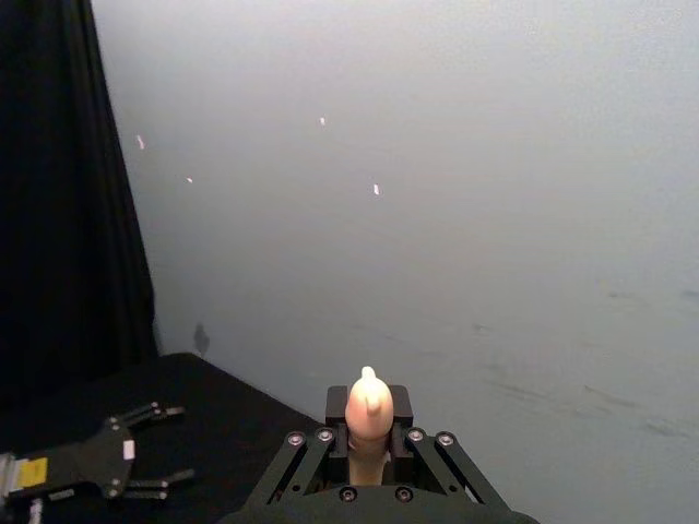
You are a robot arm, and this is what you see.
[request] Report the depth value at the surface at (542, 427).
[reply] 42 centimeters.
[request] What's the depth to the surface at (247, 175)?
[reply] The depth is 66 centimeters.
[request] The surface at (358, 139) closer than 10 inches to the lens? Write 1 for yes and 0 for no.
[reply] 0
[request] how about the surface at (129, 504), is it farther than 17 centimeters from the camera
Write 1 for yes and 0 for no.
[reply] 1
